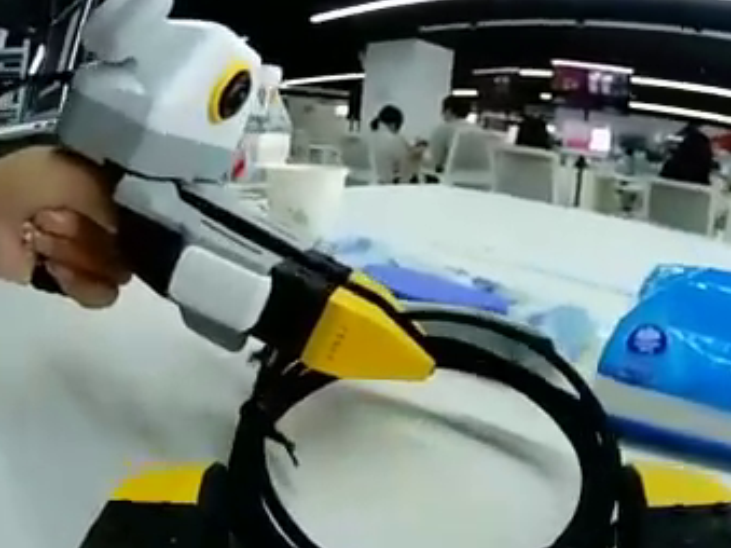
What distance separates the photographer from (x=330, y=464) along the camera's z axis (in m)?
0.156

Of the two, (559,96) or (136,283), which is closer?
(136,283)

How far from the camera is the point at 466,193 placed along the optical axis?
104.6cm

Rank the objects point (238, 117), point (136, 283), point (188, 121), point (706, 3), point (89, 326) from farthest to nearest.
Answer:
point (706, 3) > point (136, 283) > point (89, 326) > point (238, 117) > point (188, 121)

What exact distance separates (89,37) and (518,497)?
0.753ft

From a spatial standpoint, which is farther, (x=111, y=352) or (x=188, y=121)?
(x=111, y=352)

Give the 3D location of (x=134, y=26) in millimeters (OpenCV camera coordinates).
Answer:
(-88, -89, 136)

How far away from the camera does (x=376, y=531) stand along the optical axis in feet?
0.411

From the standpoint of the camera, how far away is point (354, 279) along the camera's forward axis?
20.7cm

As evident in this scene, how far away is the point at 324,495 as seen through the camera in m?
0.141

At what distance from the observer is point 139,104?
0.139m

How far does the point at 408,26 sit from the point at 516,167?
3.341 meters

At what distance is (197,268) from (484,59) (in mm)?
5691

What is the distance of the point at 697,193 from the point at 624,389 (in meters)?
2.519

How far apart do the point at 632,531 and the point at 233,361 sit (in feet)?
0.650

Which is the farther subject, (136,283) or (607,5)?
(607,5)

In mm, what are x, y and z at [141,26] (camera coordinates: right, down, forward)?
(-86, -90, 137)

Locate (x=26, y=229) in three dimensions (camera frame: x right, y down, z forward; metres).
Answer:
(-0.141, -0.017, 0.151)

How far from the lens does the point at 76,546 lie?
10.1 cm

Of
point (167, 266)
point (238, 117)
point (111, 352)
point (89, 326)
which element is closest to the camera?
point (167, 266)

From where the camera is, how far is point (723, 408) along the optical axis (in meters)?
0.138

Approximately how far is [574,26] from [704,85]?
5.727 feet

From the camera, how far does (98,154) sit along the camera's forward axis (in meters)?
0.144
